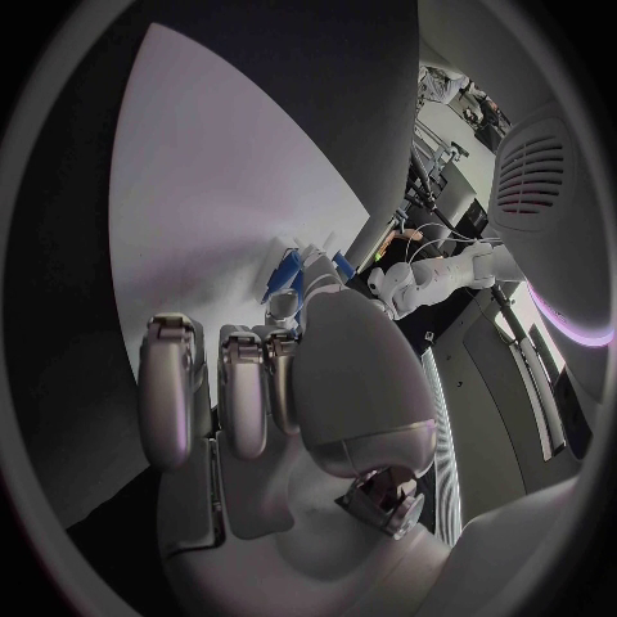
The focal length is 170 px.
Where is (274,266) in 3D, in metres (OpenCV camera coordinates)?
(-0.026, -0.029, 0.148)

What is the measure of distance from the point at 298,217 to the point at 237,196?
0.072m

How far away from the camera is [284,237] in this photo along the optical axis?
147 millimetres

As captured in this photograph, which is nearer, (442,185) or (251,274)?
(251,274)

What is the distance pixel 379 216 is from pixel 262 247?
439 millimetres

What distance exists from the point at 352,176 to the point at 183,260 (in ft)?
0.614

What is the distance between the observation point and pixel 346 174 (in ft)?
0.528

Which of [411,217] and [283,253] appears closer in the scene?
[283,253]

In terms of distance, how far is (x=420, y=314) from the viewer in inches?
98.65

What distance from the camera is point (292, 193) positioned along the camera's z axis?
118 millimetres

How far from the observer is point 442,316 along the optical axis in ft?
7.886

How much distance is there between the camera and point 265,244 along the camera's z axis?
13.3 centimetres

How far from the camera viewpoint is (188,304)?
0.100m

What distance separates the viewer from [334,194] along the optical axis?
0.168 meters

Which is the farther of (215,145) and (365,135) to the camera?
(365,135)

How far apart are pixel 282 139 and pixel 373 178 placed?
208 millimetres

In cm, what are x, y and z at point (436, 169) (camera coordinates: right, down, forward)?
(111.1, -93.9, 101.9)

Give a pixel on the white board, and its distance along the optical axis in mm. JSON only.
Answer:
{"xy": [219, 180], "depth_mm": 68}
